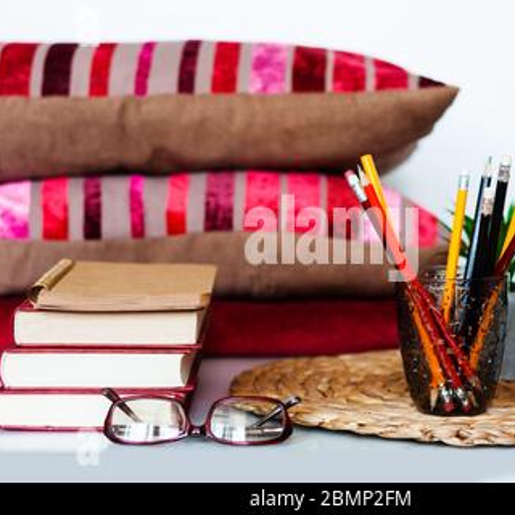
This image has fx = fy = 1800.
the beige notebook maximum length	0.14 metres
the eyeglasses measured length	0.14 metres
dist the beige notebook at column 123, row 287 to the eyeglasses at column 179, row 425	0.15 metres
